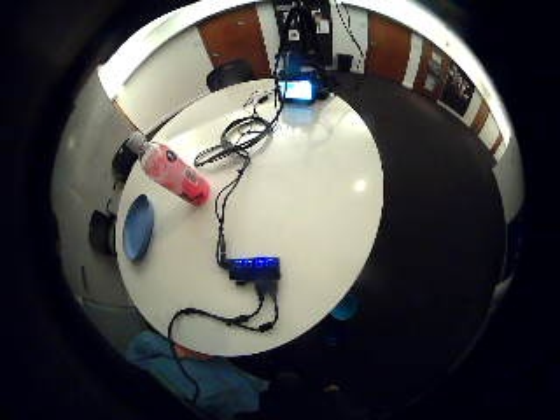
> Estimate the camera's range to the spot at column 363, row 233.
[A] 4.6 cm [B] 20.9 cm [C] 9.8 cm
B
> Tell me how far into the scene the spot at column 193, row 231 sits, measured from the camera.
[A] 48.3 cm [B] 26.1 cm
B
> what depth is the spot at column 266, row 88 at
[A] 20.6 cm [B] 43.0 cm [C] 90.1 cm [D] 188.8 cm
B
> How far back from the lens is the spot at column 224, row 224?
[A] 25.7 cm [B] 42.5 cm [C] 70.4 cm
A
